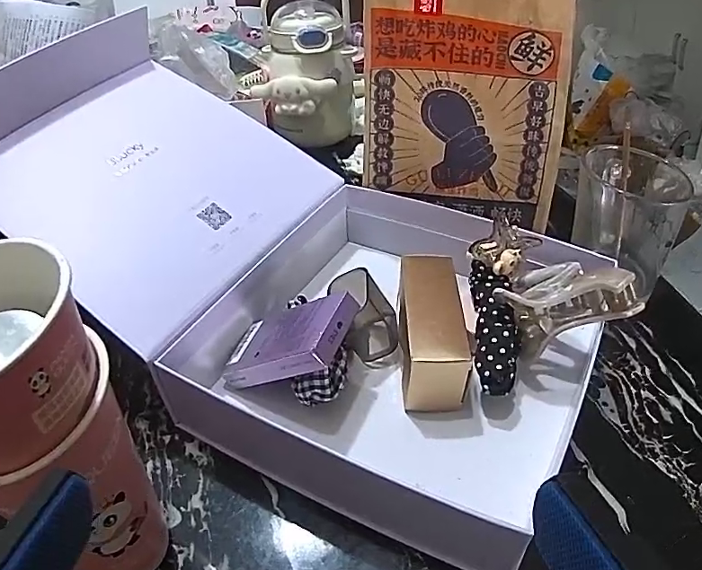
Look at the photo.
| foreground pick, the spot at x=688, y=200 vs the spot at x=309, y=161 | the spot at x=688, y=200 |
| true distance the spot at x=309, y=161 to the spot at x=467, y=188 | 5.0 in |
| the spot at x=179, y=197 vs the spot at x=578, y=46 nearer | the spot at x=179, y=197 |
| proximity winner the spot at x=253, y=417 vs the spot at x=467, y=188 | the spot at x=253, y=417 |
